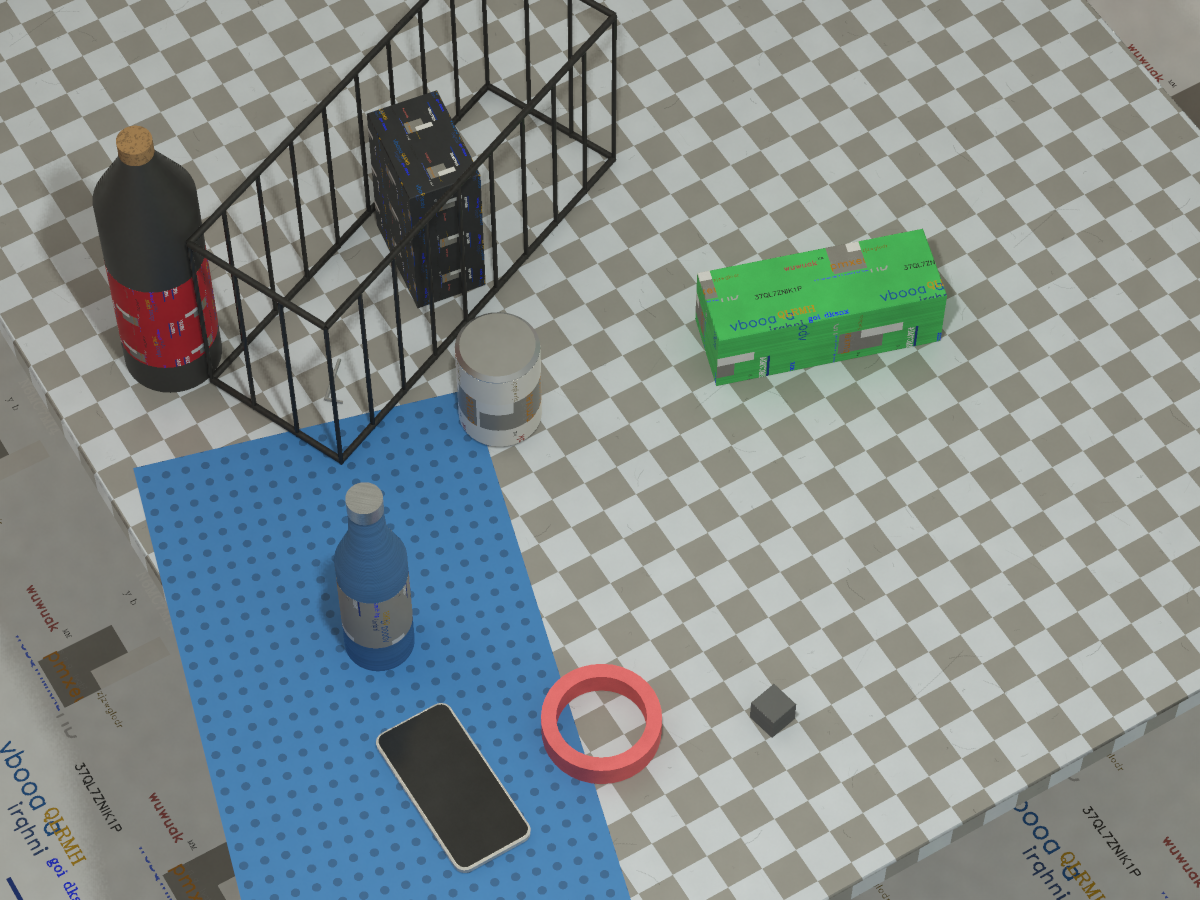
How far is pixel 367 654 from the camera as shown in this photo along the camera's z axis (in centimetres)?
290.1

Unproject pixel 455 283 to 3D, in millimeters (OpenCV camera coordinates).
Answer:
(-131, -151, 3117)

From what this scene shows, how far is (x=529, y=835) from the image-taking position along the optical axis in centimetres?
283.6

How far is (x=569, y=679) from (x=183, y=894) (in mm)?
823

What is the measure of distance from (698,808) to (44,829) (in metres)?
1.00

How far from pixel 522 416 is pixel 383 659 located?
0.26 meters

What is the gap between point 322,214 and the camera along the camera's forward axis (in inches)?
125.30

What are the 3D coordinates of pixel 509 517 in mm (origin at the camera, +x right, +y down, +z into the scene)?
(-79, 59, 3006)

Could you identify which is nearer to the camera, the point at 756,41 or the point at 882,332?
the point at 882,332

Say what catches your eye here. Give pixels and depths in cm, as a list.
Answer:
- cube (772, 710): 287.4 cm

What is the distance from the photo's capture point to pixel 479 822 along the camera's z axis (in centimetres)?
283.8

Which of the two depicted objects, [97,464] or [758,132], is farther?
[758,132]

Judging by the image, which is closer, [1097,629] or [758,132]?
[1097,629]

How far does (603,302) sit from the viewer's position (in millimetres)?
3130

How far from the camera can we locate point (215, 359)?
121.23 inches

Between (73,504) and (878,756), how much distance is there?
1.25m

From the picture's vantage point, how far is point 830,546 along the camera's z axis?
299.1cm

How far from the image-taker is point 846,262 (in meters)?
3.06
